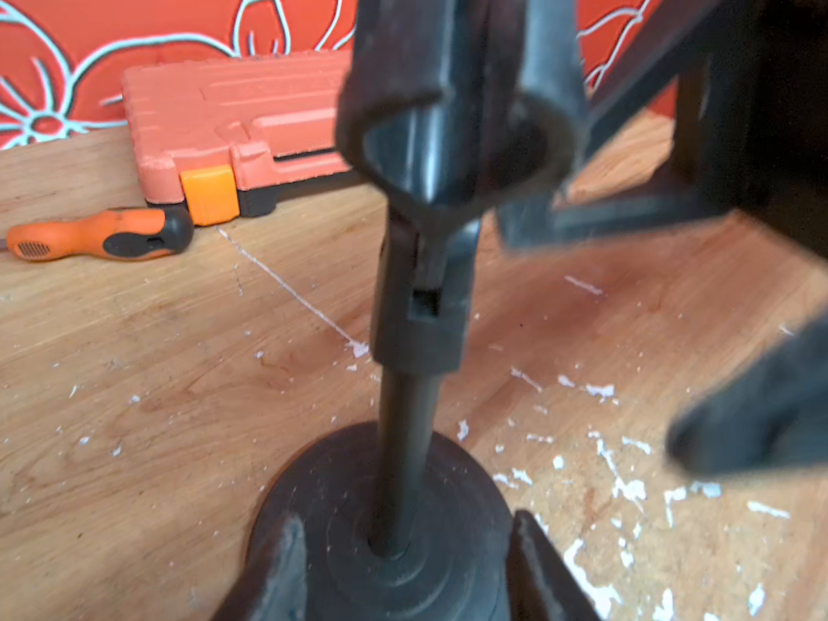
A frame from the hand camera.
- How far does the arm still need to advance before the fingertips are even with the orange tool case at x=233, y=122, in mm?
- 308 mm
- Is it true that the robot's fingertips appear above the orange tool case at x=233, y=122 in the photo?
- no
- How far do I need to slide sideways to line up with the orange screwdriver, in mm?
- 184 mm to the left
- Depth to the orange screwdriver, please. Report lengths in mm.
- 298 mm
